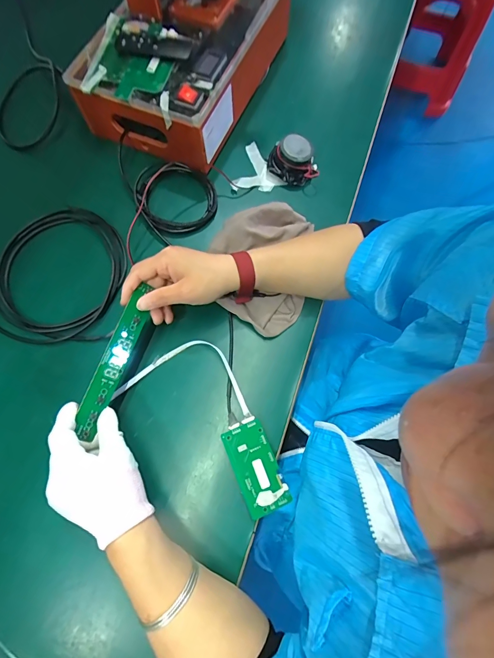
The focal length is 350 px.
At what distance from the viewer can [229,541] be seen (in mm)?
369

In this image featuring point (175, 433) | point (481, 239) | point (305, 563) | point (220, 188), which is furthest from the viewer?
point (220, 188)

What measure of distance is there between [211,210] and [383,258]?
0.243 metres

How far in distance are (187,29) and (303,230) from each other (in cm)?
31.1

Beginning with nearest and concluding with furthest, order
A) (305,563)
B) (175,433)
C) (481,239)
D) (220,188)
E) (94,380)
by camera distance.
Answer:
(481,239) → (305,563) → (94,380) → (175,433) → (220,188)

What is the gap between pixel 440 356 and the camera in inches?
9.99

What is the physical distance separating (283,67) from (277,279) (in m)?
0.453

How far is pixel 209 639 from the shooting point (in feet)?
0.972

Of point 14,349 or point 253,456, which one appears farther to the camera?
point 14,349

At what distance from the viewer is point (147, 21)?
0.473 metres

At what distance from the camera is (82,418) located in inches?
13.96

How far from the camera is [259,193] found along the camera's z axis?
506 mm

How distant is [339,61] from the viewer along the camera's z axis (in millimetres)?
651

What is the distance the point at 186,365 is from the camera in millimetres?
428

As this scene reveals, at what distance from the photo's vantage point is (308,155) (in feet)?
1.564

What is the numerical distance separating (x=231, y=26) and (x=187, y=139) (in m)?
0.171

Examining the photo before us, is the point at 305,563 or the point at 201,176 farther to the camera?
the point at 201,176

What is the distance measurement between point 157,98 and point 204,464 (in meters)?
0.453

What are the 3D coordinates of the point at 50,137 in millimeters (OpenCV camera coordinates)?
(-297, -290, 521)

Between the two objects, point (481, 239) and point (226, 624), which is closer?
point (481, 239)

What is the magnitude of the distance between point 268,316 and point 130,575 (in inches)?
11.78

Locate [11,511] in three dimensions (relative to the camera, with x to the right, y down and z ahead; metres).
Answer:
(-0.260, 0.201, 0.380)

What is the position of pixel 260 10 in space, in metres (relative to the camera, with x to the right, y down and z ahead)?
(0.018, -0.432, 0.467)
